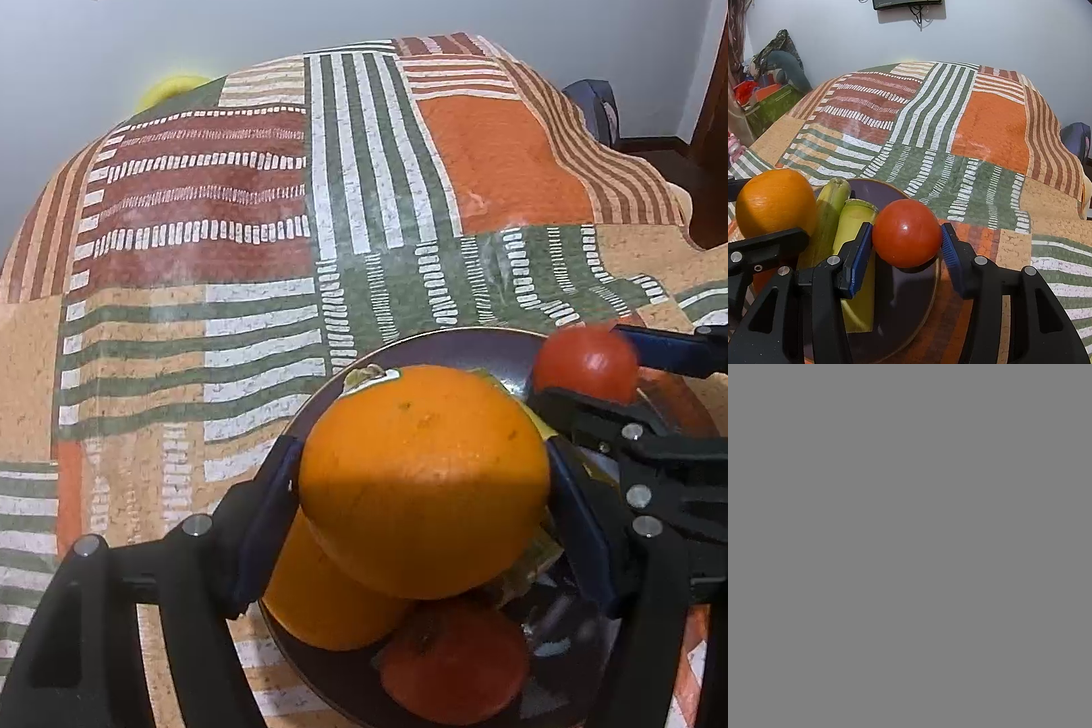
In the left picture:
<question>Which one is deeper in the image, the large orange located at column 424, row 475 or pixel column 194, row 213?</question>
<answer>pixel column 194, row 213</answer>
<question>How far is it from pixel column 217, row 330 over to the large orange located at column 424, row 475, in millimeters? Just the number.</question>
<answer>205</answer>
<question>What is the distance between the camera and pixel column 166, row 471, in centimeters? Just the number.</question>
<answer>20</answer>
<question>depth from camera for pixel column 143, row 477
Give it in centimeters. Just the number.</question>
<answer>20</answer>
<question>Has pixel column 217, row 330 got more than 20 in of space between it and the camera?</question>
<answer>No.</answer>
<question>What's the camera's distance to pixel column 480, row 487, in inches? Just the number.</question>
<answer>3</answer>
